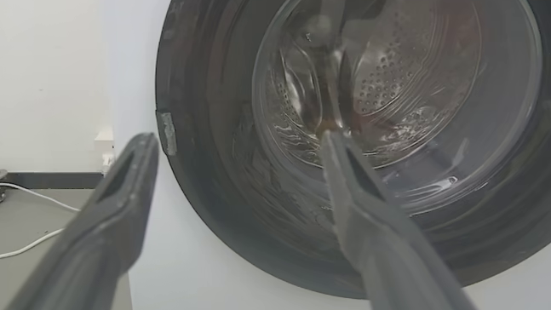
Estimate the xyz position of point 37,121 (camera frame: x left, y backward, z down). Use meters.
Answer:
(0.653, -1.103, -0.091)

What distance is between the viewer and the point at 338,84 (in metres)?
0.50

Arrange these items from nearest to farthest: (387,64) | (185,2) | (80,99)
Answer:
(185,2), (387,64), (80,99)

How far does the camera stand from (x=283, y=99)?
486mm

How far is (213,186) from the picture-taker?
0.46m

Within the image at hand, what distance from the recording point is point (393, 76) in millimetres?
497

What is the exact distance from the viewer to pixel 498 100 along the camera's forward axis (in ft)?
1.58

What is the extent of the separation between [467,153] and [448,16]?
166mm

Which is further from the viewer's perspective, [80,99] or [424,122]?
[80,99]

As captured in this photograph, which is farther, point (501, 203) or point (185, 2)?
point (501, 203)

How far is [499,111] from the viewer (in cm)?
48.4

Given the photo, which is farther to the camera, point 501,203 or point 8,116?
point 8,116

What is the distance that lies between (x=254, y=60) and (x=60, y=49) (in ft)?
2.60

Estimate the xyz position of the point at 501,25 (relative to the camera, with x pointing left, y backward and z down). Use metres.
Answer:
(-0.235, -0.437, -0.136)

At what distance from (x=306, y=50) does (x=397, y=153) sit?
18.3cm

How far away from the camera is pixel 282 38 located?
0.44 m

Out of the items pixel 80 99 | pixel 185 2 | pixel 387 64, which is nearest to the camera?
pixel 185 2

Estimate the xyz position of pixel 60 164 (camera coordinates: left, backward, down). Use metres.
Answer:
(0.622, -1.178, 0.029)

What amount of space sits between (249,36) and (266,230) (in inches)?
8.87

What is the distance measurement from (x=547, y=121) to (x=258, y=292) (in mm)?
406

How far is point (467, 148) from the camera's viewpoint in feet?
1.69

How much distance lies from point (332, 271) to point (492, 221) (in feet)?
0.64

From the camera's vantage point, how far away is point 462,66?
1.589ft
